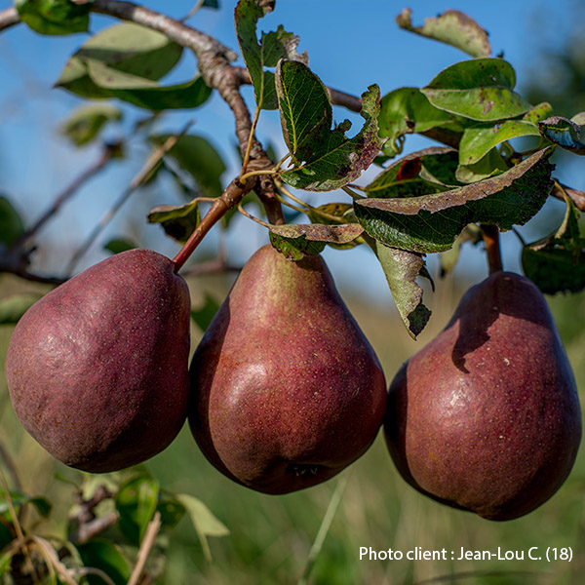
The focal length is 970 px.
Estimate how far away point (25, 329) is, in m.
0.335
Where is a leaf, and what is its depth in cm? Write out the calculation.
Position in the image: (459, 208)
Opposite edges: (368, 231), (551, 182)
Apparent size = √((551 − 368)² + (231 − 182)²) = 189 px
Real size ≈ 6.3 cm
Distance = focal length × real size ÷ apparent size = 970 × 6.3 ÷ 189 = 32.3 cm
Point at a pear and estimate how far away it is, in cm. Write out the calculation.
Position in the image: (487, 406)
Opposite edges: (468, 509), (511, 273)
Apparent size = √((511 − 468)² + (509 − 273)²) = 240 px
Real size ≈ 8.8 cm
Distance = focal length × real size ÷ apparent size = 970 × 8.8 ÷ 240 = 35.6 cm
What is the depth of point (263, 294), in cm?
35.9
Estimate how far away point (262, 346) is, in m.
0.341
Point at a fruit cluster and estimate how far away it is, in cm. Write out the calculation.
Position in the image: (298, 382)
Opposite edges: (10, 351), (579, 413)
Apparent size = √((579 − 10)² + (413 − 351)²) = 572 px
Real size ≈ 20.5 cm
Distance = focal length × real size ÷ apparent size = 970 × 20.5 ÷ 572 = 34.8 cm
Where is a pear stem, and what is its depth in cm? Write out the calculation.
Position in the image: (213, 218)
Opposite edges: (175, 271), (252, 179)
Apparent size = √((252 − 175)² + (271 − 179)²) = 120 px
Real size ≈ 4.4 cm
Distance = focal length × real size ÷ apparent size = 970 × 4.4 ÷ 120 = 35.6 cm
